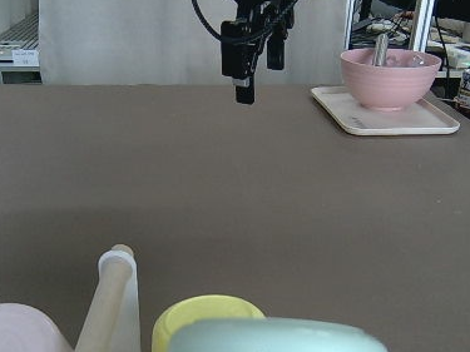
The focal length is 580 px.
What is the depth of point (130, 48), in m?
1.850
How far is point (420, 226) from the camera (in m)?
0.731
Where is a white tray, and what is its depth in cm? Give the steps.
Location: (419, 119)
Edge pixels: (324, 106), (457, 127)
Span in the image = sqrt((457 - 324)^2 + (127 - 106)^2) = 135 px
Physical span ≈ 25.5 cm
Depth = focal length * physical span / span in the image = 580 * 25.5 / 135 = 109.6 cm
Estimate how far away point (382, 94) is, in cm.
112.6
